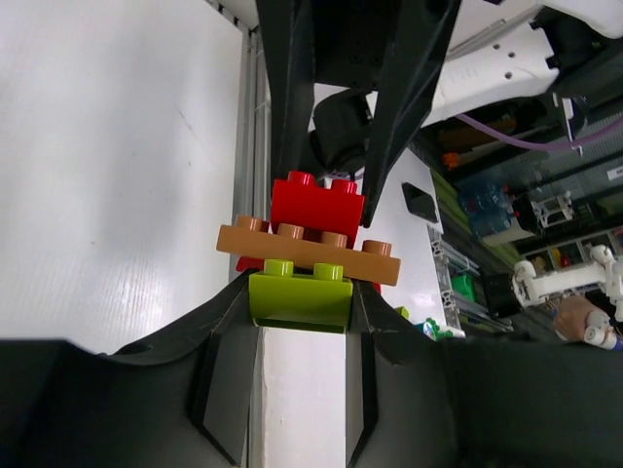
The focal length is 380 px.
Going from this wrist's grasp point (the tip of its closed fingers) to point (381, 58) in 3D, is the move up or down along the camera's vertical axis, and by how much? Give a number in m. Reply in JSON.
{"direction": "up", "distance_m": 0.100}

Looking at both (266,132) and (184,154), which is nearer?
(184,154)

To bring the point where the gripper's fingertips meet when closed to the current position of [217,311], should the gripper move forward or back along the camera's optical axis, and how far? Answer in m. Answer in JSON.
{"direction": "back", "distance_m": 0.049}

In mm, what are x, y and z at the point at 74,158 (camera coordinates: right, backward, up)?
(-199, -317, 66)

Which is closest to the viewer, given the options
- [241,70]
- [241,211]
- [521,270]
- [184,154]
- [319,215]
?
[319,215]

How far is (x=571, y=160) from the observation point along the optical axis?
4.04 m

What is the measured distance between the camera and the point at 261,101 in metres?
0.55

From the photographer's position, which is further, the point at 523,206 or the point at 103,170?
the point at 523,206

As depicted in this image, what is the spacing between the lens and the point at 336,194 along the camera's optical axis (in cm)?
13.3

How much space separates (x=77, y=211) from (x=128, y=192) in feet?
0.17

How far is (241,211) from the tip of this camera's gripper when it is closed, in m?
0.32

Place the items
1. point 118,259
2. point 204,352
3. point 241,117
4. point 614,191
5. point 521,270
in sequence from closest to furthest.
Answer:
point 204,352 < point 118,259 < point 241,117 < point 521,270 < point 614,191

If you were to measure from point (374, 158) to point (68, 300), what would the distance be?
255mm

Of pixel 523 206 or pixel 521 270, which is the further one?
pixel 523 206

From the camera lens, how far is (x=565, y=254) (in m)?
4.67

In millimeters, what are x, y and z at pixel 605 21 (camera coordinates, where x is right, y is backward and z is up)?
(257, -331, 188)

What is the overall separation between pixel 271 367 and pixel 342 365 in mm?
126

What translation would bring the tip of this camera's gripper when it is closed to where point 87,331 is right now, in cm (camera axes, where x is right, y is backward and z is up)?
(-16.1, -13.3, -5.3)

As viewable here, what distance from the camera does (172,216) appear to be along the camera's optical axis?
1.228 feet

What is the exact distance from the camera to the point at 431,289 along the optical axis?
79.3 centimetres

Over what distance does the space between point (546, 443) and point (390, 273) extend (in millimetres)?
102

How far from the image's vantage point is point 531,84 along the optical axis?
0.41 m

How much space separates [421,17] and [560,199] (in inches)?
197.64

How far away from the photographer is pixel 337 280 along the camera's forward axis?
0.12 metres

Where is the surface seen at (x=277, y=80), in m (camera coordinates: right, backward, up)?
(-0.013, -0.147, 0.060)

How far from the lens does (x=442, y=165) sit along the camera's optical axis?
4.25 metres

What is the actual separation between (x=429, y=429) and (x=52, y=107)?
0.38 m
